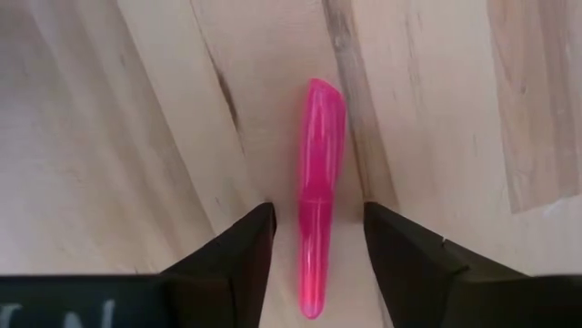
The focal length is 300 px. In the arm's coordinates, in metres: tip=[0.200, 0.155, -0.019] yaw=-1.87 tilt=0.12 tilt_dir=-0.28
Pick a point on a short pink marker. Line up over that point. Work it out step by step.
Short pink marker: at (318, 192)
Going straight down, the gripper lands at: (320, 218)
Offset right in the image ~ -0.001 m
Offset up in the image ~ 0.011 m
Image right, in the arm's axes = (cos(yaw), sin(yaw)) = (cos(-1.87), sin(-1.87)) = (-0.295, -0.956)
Image up, in the arm's axes = (-sin(yaw), cos(yaw)) = (0.956, -0.295)
Move = offset right * image right + offset up * image up = -0.001 * (-0.295, -0.956) + 0.011 * (0.956, -0.295) = (0.011, -0.002) m
New position = tip + move = (0.200, 0.155) + (0.011, -0.002) = (0.211, 0.153) m
Length of the move = sqrt(0.011**2 + (-0.002)**2) = 0.011 m
Already lined up (within 0.02 m)? 0.011 < 0.02, so yes
